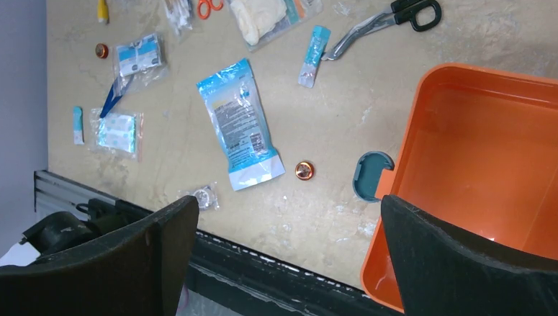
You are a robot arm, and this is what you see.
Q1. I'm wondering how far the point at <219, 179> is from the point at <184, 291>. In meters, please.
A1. 0.221 meters

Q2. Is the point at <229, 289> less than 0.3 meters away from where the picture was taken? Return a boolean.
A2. False

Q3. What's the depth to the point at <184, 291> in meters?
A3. 0.552 meters

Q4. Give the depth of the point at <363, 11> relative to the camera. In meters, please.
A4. 0.379 meters

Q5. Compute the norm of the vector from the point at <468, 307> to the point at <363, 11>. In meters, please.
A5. 0.378 meters

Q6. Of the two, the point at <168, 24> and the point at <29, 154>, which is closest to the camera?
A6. The point at <168, 24>

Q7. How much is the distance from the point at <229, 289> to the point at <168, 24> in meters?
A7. 0.441 meters

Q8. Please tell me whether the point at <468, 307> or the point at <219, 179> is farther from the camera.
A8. The point at <219, 179>

